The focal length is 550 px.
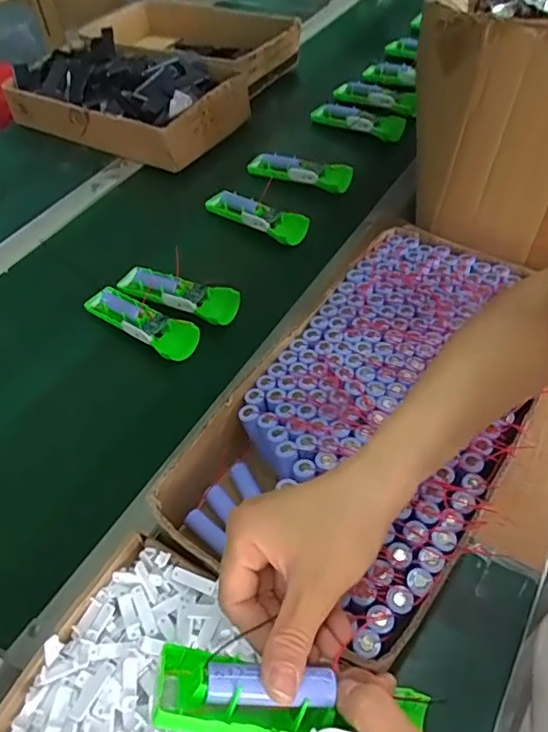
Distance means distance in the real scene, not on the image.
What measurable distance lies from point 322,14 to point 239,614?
1.240m

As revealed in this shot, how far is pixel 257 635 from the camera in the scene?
29.7cm

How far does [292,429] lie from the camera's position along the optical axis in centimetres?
46.9

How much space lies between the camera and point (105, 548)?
0.478m

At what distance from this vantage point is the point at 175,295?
0.654 m

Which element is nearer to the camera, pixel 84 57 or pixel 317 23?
pixel 84 57

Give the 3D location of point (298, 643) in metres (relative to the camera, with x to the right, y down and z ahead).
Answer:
(0.012, 0.138, 0.273)

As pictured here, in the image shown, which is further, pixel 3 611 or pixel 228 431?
pixel 3 611

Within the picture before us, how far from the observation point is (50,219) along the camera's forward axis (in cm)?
80.5

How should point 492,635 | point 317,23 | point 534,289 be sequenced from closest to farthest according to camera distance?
1. point 534,289
2. point 492,635
3. point 317,23

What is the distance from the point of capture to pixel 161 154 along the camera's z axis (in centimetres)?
79.9

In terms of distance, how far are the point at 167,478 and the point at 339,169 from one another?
540 mm

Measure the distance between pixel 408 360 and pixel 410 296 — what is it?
3.22 inches

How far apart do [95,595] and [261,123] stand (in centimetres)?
85.8

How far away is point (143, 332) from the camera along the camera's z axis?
620 mm

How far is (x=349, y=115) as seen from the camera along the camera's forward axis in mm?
878

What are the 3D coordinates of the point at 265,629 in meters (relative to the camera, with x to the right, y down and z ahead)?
(-0.005, 0.142, 0.296)

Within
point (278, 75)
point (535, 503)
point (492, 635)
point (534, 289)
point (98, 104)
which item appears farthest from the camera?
point (278, 75)

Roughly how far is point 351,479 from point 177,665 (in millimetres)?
134

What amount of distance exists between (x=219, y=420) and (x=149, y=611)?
15.7 cm

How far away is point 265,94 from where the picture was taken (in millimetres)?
981

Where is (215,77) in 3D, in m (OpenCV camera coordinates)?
(-0.091, -0.447, 0.866)

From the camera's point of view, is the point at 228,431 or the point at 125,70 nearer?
the point at 228,431
